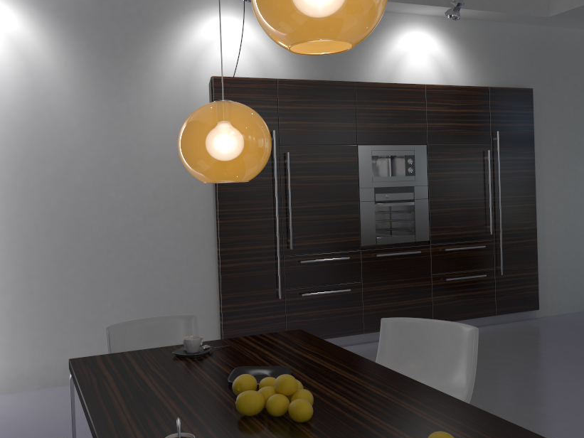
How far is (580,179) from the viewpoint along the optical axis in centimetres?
725

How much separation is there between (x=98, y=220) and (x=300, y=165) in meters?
1.85

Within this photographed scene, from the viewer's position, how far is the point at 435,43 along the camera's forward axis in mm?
6390

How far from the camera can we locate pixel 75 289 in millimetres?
5019

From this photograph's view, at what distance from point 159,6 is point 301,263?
256 cm

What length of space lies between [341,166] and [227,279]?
1502 millimetres

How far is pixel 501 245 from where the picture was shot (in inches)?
262

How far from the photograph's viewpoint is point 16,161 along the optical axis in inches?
189

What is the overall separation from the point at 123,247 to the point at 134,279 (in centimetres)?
28

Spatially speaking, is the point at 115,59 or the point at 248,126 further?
the point at 115,59

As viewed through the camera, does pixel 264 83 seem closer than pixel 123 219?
No

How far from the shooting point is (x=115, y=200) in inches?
202

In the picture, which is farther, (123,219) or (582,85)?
(582,85)

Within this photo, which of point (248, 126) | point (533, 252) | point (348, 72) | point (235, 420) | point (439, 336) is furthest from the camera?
point (533, 252)

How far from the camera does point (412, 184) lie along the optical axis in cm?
625

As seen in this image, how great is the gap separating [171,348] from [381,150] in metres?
3.71

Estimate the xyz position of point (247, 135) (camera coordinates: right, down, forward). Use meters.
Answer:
(-0.16, -0.30, 2.25)

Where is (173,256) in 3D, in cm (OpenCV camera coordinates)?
(-101, 32, 534)

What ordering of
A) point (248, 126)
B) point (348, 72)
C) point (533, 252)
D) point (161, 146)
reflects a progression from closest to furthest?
point (248, 126), point (161, 146), point (348, 72), point (533, 252)

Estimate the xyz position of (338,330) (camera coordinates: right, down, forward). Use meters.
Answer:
(0.44, 1.04, 5.94)

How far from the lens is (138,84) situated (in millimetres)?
5179

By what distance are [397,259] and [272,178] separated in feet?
5.02

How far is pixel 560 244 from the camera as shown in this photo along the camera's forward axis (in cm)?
714
